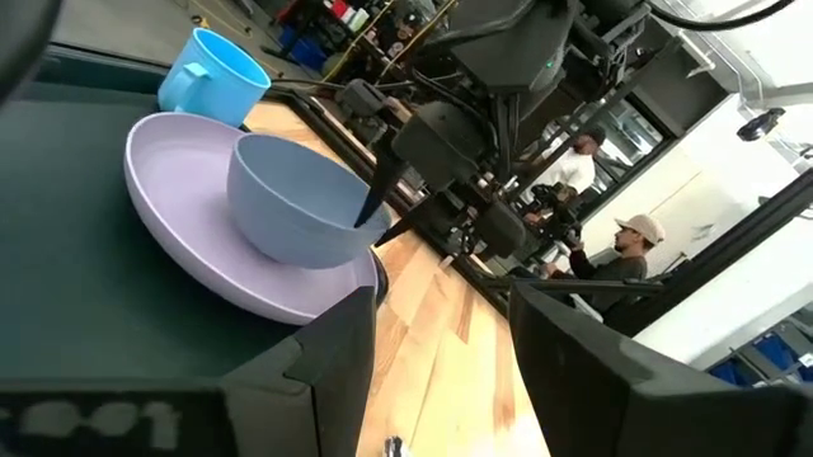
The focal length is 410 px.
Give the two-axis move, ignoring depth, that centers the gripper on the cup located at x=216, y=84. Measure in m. left by 0.196 / up by 0.056
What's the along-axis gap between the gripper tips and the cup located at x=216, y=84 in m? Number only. 0.317
